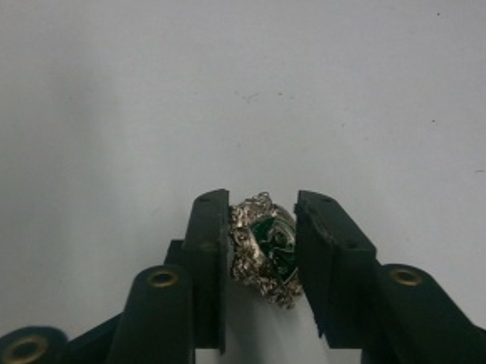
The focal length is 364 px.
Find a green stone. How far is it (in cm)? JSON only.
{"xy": [281, 264], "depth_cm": 9.2}
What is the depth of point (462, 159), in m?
0.151
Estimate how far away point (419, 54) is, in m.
0.188
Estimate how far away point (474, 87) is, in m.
0.178
